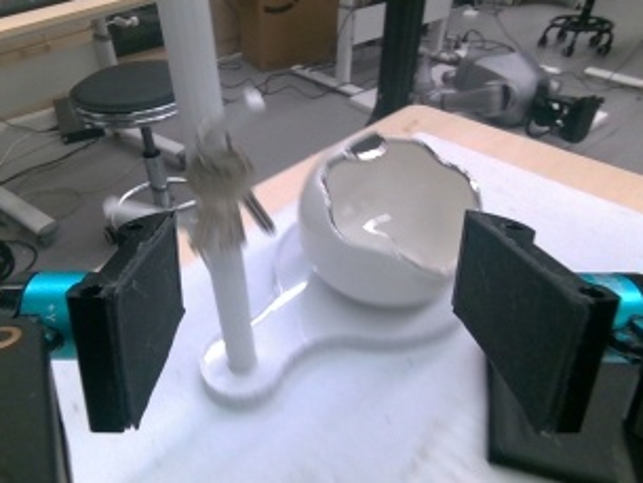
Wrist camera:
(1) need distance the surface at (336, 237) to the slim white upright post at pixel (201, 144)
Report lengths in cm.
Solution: 12.8
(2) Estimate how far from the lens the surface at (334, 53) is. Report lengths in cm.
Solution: 264.6
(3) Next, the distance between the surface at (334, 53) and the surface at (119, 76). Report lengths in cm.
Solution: 179.9
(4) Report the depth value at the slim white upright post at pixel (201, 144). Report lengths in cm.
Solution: 19.4
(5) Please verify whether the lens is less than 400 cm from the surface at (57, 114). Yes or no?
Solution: yes
